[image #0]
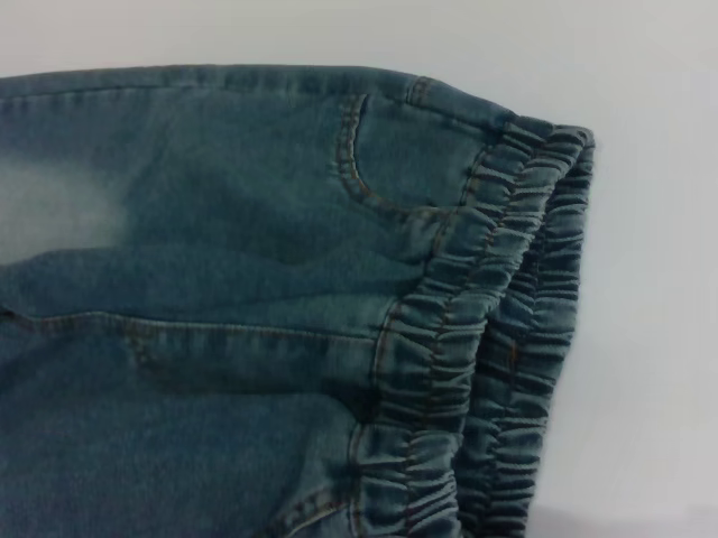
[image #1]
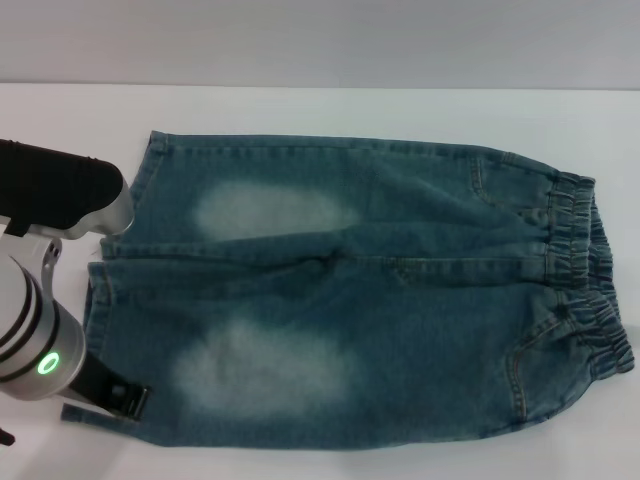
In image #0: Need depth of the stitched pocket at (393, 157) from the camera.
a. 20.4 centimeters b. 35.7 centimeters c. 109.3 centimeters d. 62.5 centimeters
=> b
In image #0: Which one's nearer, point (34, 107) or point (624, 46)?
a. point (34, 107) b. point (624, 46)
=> b
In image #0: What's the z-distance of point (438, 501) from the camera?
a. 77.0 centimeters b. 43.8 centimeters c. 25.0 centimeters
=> c
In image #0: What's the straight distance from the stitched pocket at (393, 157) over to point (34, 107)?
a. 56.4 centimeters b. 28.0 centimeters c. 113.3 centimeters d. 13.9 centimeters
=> b
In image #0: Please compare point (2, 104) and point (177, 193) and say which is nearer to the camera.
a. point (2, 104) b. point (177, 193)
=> b
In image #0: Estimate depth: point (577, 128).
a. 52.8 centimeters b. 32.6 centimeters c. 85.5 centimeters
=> b
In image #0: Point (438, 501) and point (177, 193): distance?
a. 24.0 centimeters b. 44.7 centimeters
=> a
